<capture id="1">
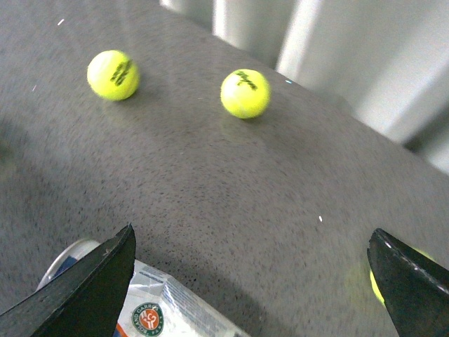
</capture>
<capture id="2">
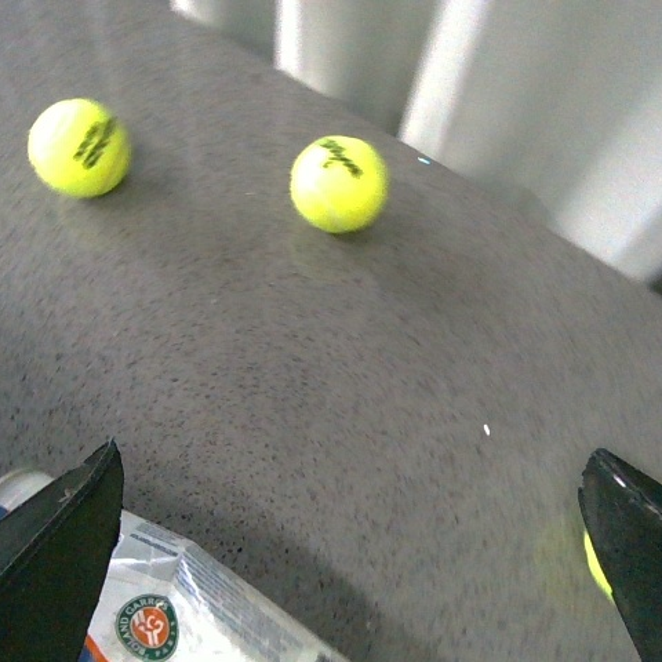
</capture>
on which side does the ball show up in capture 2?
Left.
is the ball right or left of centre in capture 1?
Left.
